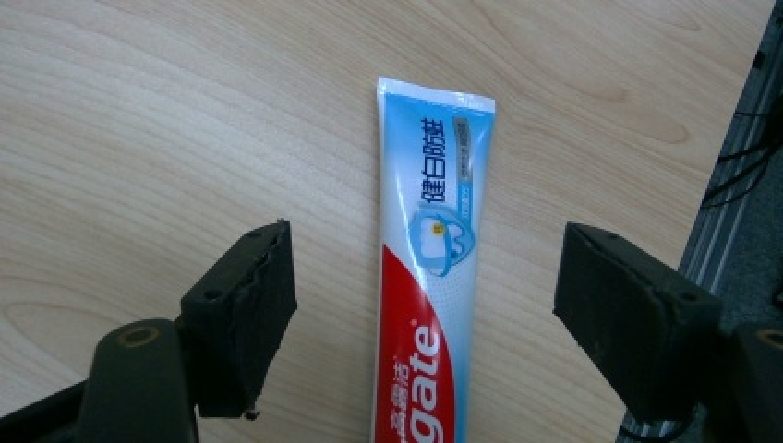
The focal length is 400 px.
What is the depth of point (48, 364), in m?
0.157
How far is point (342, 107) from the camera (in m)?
0.188
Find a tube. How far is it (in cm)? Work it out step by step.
Location: (434, 202)
Endpoints: (382, 260), (476, 261)
Apparent size = √((476 - 382)² + (261 - 260)²) = 94 px
True size ≈ 4.0 cm
Distance = focal length · true size / apparent size = 400 · 4.0 / 94 = 17.0 cm
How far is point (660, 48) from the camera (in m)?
0.219
